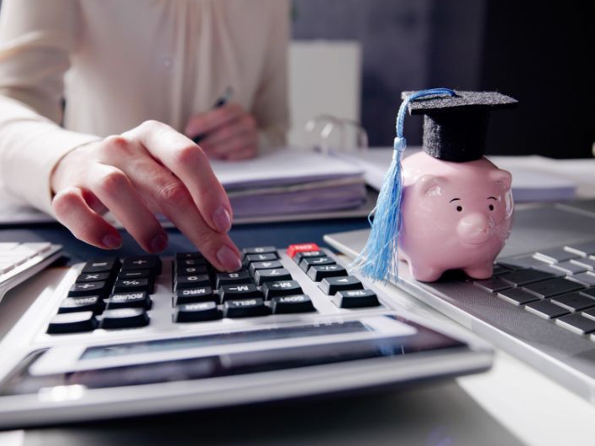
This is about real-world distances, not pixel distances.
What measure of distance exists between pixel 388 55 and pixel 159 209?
2583 mm

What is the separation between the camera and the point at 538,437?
0.73ft

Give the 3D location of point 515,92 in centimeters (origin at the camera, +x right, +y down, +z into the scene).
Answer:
(15, -9, 36)

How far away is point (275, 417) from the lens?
0.24 m

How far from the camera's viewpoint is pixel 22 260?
1.25 feet

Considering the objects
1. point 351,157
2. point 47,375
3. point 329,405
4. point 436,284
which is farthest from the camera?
point 351,157

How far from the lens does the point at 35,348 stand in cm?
23

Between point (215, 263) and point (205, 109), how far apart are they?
77cm

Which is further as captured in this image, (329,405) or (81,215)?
(81,215)

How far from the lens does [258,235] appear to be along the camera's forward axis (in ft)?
1.66

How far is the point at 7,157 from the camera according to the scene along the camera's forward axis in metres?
0.55

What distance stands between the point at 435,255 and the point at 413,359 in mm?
132

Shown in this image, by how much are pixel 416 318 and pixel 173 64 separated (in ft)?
2.90

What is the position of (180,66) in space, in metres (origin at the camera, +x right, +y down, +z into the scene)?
(-0.22, -0.30, 1.02)

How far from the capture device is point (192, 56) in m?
1.03

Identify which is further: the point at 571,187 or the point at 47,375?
the point at 571,187

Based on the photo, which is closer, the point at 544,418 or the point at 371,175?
the point at 544,418

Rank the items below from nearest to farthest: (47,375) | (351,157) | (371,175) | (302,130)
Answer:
(47,375), (371,175), (351,157), (302,130)

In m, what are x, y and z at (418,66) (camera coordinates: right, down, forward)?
(0.64, -0.82, 2.80)

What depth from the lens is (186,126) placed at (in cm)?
104

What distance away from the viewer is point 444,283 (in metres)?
0.35

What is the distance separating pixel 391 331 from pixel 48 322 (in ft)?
0.53

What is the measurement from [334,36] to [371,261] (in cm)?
257
